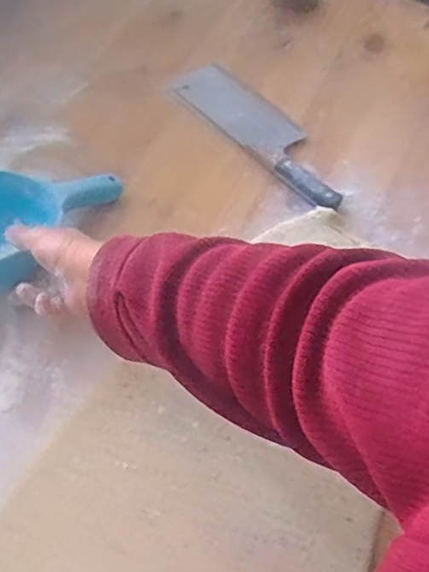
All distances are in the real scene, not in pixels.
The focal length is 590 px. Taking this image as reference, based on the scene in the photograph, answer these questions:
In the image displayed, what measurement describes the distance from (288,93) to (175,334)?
0.52 metres

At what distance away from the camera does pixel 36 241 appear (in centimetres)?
54.4

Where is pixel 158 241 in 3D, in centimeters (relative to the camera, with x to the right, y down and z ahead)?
(-4.3, -3.4, 45.3)

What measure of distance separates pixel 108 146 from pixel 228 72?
0.692 feet

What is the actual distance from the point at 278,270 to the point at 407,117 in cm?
58.6

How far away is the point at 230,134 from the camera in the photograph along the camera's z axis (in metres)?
0.79

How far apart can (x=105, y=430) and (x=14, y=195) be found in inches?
11.03

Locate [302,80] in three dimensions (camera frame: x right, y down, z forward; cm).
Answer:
(12.2, -28.4, 84.4)

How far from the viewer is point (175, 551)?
495 mm

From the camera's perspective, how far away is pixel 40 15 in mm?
886

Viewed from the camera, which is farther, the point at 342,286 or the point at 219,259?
the point at 219,259

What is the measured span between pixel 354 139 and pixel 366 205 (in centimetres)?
10.3

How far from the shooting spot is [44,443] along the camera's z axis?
1.740 feet

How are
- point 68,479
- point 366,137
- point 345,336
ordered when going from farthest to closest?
point 366,137 > point 68,479 > point 345,336

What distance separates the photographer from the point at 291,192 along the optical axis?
735 millimetres

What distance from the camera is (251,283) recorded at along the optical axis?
37.1 centimetres

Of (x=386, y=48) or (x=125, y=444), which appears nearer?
(x=125, y=444)

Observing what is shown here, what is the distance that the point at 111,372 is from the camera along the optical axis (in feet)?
1.89

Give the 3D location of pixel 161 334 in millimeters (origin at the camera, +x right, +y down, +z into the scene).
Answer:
(-38, 35, 413)

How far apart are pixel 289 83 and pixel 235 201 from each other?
216 millimetres

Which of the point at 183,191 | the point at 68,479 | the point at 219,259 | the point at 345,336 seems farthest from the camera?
the point at 183,191

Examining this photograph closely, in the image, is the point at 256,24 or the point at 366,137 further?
the point at 256,24

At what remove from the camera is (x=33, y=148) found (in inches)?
29.02
